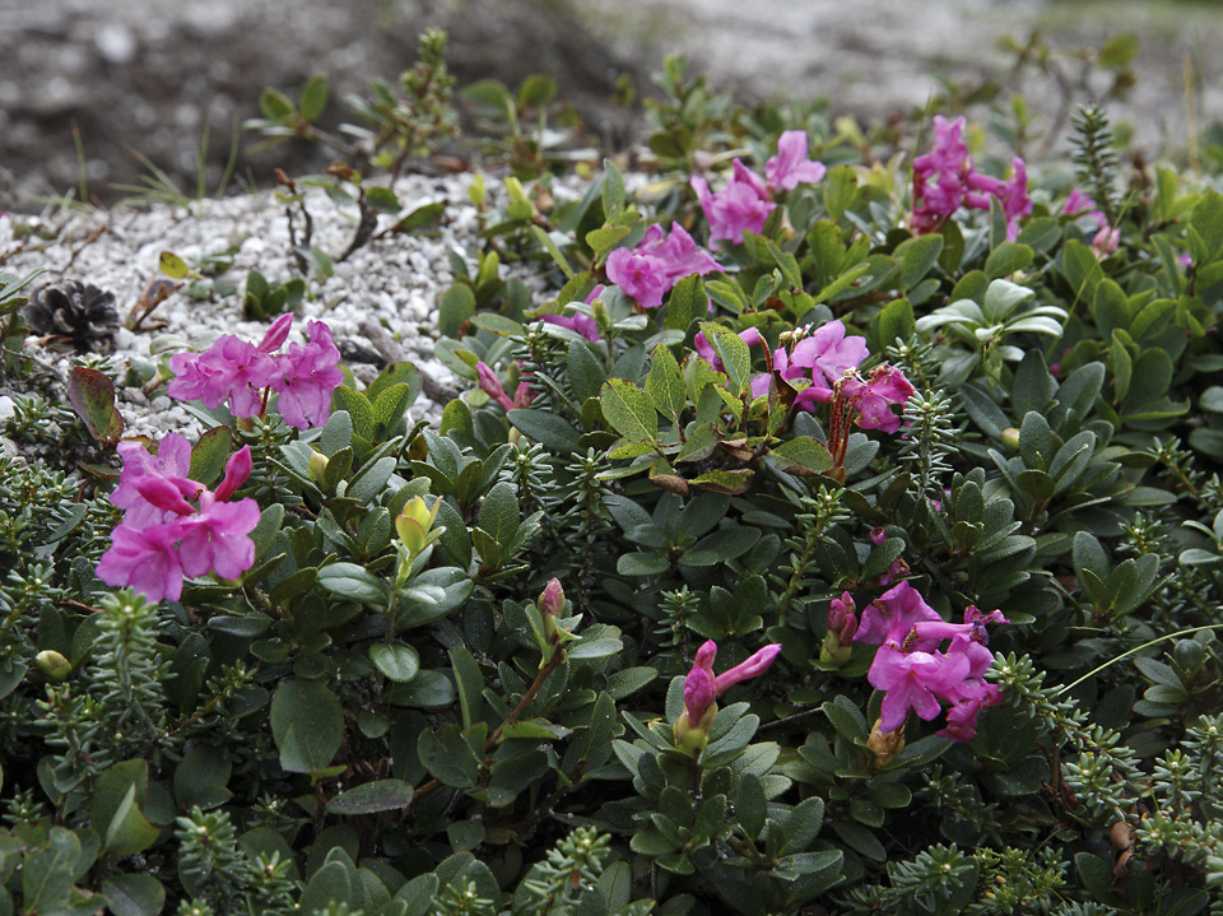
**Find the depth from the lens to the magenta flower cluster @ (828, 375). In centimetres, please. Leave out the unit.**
44.1

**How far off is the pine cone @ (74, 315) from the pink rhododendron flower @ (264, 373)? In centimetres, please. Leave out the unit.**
13.1

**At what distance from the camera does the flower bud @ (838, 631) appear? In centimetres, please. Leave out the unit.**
43.4

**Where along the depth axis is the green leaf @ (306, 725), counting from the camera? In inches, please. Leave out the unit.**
15.7

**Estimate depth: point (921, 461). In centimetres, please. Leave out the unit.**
45.3

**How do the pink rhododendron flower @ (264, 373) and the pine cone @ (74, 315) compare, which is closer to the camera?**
pink rhododendron flower

